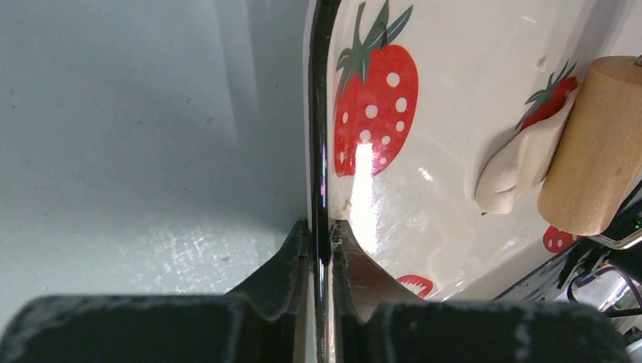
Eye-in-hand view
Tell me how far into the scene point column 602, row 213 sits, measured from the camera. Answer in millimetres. 219 mm
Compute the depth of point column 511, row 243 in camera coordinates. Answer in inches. 11.4 in
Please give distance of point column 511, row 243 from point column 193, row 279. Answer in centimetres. 24.5 cm
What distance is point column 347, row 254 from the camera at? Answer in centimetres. 10.5 cm
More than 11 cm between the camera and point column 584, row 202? yep
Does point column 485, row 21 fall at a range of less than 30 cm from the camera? yep
